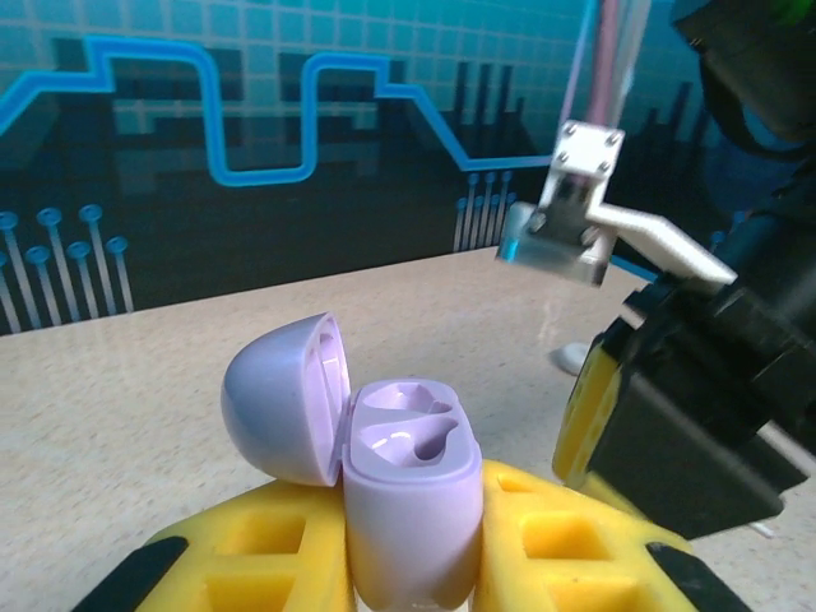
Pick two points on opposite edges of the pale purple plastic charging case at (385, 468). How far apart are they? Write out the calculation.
Real size: about 4.6 cm
Opposite edges: (273, 332), (475, 577)
Size in pixels = sqrt((475 - 273)^2 + (577 - 332)^2) = 318 px
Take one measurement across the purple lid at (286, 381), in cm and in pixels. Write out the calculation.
Real size: about 2.3 cm
Opposite edges: (286, 325), (286, 480)
Size in pixels = 480 - 325 = 155 px
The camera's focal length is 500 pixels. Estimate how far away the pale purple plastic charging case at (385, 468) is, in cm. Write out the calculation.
Depth = focal length * real size / size in pixels = 500 * 4.6 / 318 = 7.2 cm
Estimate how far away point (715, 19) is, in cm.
14.6
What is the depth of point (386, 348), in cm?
57.4
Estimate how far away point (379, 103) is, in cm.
65.9
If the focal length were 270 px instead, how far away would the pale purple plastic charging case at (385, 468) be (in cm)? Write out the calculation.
Depth = focal length * real size / size in pixels = 270 * 4.6 / 318 = 3.9 cm
